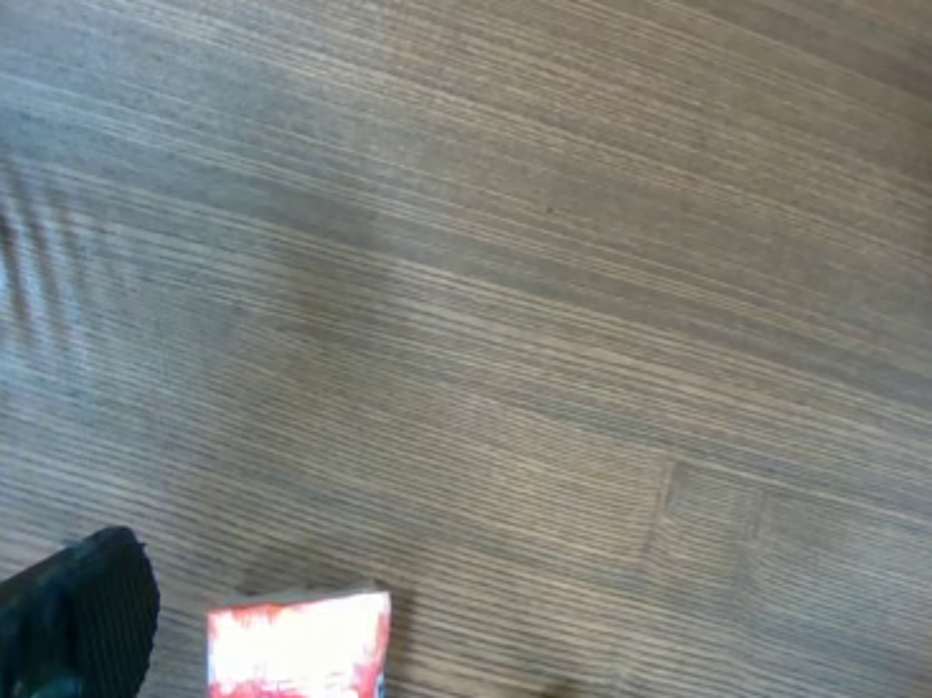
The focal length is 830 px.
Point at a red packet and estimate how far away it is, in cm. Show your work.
Position in the image: (298, 648)
Edges: (209, 663), (382, 663)
Size in pixels = 382 − 209 = 173 px
Actual size ≈ 4.8 cm
Depth = focal length × actual size / size in pixels = 830 × 4.8 / 173 = 23.0 cm
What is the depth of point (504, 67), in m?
0.33
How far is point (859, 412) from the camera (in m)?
0.33
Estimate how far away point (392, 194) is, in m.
0.30
